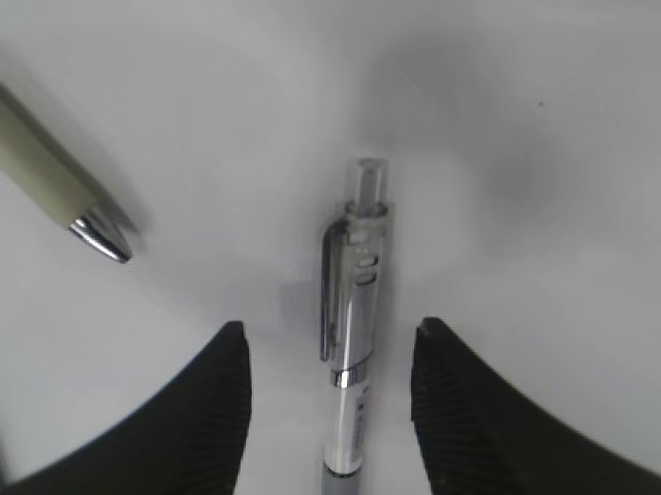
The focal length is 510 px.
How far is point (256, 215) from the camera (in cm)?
13.6
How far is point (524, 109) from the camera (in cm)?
12.1
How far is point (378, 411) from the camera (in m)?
0.160
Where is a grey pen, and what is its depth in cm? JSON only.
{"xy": [351, 308], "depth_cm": 13.5}
